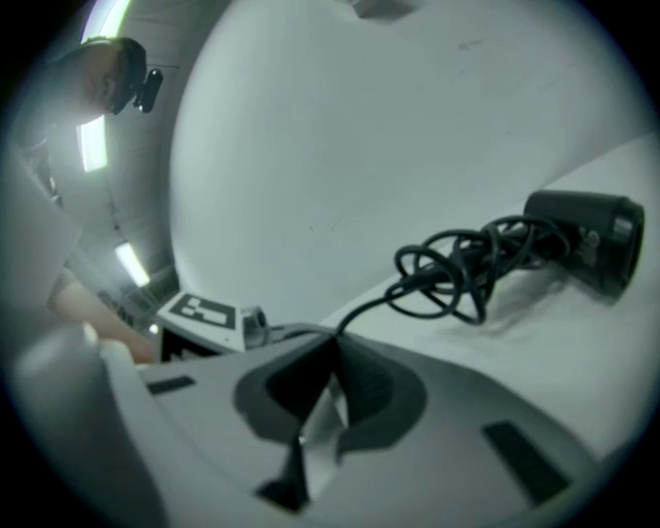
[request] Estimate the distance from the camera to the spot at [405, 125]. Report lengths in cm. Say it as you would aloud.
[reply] Twenty-three centimetres.
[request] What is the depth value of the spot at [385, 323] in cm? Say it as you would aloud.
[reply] Twenty-four centimetres.
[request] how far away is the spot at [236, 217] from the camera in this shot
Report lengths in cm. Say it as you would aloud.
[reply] Fifty-eight centimetres.
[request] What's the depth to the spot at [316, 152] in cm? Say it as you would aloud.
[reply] Thirty-three centimetres.
